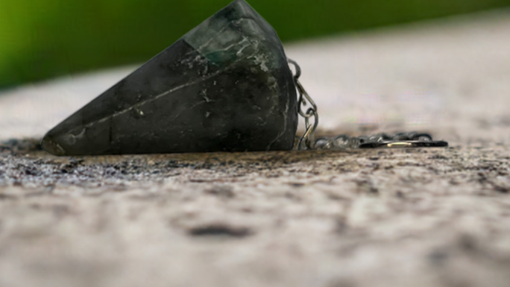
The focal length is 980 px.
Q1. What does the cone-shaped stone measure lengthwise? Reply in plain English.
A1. I make the cone-shaped stone about 3.8 centimetres.

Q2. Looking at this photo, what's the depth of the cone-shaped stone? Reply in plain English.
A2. I'd say 14.3 centimetres.

